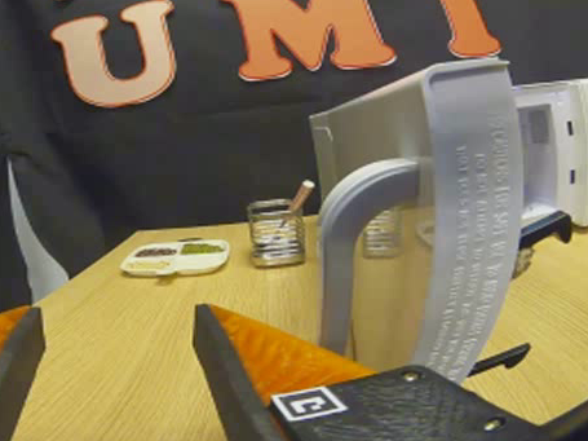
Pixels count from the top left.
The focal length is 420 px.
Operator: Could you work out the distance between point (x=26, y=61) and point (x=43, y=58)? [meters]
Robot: Approximately 0.077 meters
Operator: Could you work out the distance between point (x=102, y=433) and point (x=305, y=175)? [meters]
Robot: Approximately 0.832 meters
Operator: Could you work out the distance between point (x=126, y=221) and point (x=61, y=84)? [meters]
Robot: Approximately 0.457 meters
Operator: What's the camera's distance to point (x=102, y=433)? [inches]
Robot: Approximately 9.3 inches
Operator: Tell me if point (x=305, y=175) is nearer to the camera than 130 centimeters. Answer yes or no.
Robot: Yes
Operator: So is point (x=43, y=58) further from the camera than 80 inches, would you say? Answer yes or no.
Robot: No
